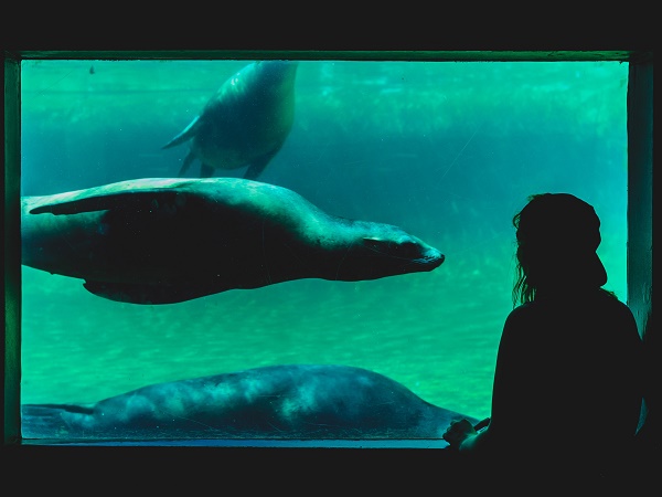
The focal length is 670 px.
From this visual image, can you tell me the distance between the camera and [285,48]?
222 cm

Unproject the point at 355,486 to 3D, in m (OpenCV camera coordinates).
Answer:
(0.08, 0.78, 2.19)

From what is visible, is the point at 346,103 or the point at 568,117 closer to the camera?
the point at 346,103

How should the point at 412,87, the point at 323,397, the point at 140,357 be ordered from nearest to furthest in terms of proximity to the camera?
1. the point at 323,397
2. the point at 412,87
3. the point at 140,357

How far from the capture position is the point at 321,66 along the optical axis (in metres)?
14.6

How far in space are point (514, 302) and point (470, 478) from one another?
59cm

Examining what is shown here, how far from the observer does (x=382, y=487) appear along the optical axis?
2.18 meters

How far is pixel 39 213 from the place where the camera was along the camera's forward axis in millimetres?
3377

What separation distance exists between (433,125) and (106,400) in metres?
26.7

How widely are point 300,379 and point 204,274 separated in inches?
32.0

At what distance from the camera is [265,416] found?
3.54 meters

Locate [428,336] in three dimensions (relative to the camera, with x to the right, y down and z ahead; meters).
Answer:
(3.89, 3.49, 26.47)

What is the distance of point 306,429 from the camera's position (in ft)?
11.4

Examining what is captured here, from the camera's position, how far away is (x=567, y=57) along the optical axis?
237 centimetres

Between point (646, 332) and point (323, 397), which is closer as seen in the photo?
point (646, 332)

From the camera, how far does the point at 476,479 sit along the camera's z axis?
2.10m

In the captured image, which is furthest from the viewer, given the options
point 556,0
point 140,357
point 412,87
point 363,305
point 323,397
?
point 363,305

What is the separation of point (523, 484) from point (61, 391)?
1460 cm

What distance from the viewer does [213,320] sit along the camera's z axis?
24078 millimetres

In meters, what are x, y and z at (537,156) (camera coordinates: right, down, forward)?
(9.74, -4.34, 31.31)

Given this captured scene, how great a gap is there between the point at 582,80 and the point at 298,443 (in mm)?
19305

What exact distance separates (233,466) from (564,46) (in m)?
1.77

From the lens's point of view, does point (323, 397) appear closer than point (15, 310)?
No
